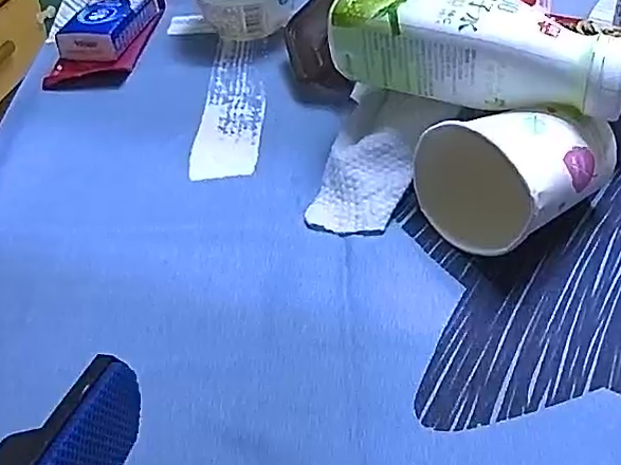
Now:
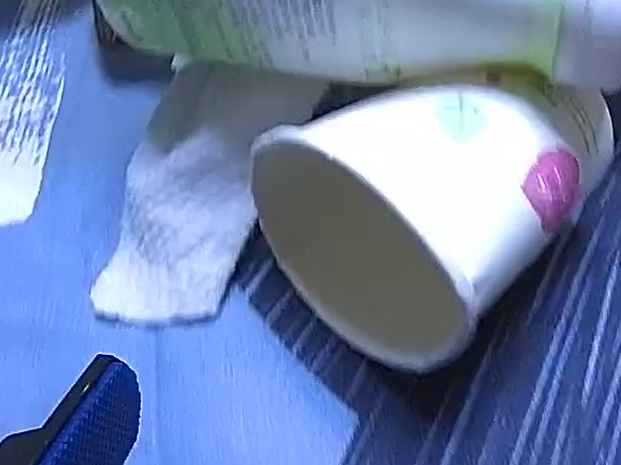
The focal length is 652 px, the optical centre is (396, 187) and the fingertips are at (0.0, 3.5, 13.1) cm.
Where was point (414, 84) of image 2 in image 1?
[510, 110]
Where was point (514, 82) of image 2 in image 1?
[563, 113]
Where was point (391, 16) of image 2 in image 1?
[504, 72]
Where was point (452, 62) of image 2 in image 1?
[532, 101]
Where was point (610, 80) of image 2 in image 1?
[612, 116]
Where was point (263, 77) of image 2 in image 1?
[422, 102]
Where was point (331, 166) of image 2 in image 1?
[480, 139]
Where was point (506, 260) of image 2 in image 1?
[552, 202]
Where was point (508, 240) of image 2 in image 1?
[555, 189]
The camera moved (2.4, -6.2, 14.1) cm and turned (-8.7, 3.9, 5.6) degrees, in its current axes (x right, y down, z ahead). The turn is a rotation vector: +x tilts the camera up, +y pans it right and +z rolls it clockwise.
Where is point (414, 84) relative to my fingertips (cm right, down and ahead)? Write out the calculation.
Match in image 1: (510, 110)
Lens distortion: small
Without the rotation = (510, 110) rotated by (8.7, -3.9, -5.6) degrees = (454, -1)
Parallax in y = -1 - 84 = -85 px
Pixels from centre = -1 - 187 = -188 px
Depth = (focal length × move down - pixels from centre × move ahead) / parallax = (652 × (-6.2) - (-188) × 14.1) / (-85) = (-4042.4 - (-2650.8)) / (-85) = -1391.6 / (-85) = 16.4 cm
Right of the camera = (x - centre x) × depth / focal length = (414 - 396) × 16.4 / 652 = 0.5 cm
Down from the camera = (y - centre y) × depth / focal length = (84 - 187) × 16.4 / 652 = -2.6 cm
From the fingertips = (right, down, depth) - fingertips = (0.5, -2.6, 16.4) - (0.0, 3.5, 13.1) = (0.5, -6.1, 3.3) cm
Between the fingers? no
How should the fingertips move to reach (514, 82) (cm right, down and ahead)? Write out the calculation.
Match in image 1: (563, 113)
Lens distortion: small
Without the rotation = (563, 113) rotated by (8.7, -3.9, -5.6) degrees = (508, -2)
Parallax in y = -2 - 82 = -84 px
Pixels from centre = -2 - 187 = -189 px
Depth = (focal length × move down - pixels from centre × move ahead) / parallax = (652 × (-6.2) - (-189) × 14.1) / (-84) = (-4042.4 - (-2664.9)) / (-84) = -1377.5 / (-84) = 16.4 cm
Right of the camera = (x - centre x) × depth / focal length = (514 - 396) × 16.4 / 652 = 3.0 cm
Down from the camera = (y - centre y) × depth / focal length = (82 - 187) × 16.4 / 652 = -2.6 cm
From the fingertips = (right, down, depth) - fingertips = (3.0, -2.6, 16.4) - (0.0, 3.5, 13.1) = (3.0, -6.1, 3.3) cm
Between the fingers? no
